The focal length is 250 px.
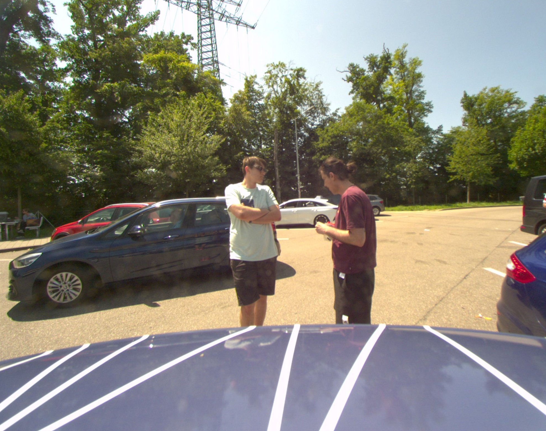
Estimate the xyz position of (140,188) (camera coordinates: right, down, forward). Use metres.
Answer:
(-10.61, -2.30, 21.62)

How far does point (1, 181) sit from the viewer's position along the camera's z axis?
504 inches

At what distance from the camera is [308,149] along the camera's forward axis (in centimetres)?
2805

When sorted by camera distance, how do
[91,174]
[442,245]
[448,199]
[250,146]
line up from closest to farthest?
[442,245]
[91,174]
[250,146]
[448,199]

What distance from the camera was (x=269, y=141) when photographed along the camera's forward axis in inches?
1146

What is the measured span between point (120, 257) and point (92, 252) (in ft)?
1.29

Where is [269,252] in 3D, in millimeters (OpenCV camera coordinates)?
(-17, 343, 2411)

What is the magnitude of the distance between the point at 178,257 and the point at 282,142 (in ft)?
85.2

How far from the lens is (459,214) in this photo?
54.1 ft

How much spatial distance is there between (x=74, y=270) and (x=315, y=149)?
81.7ft

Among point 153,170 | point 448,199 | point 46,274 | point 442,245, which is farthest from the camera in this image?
point 448,199

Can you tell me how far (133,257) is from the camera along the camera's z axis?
4.22m

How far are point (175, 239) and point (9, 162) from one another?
1290 cm

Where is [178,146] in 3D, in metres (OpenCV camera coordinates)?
(-5.93, -4.48, 16.57)

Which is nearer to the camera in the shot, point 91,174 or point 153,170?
point 153,170

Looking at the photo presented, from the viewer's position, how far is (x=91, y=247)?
13.4 ft

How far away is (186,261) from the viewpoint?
4.49 meters

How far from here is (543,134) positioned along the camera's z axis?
21501 millimetres

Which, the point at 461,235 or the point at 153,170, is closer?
the point at 461,235

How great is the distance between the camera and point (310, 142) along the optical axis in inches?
1068

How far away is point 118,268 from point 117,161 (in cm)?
2129

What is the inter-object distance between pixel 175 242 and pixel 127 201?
20.6 metres

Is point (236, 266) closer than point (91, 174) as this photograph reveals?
Yes
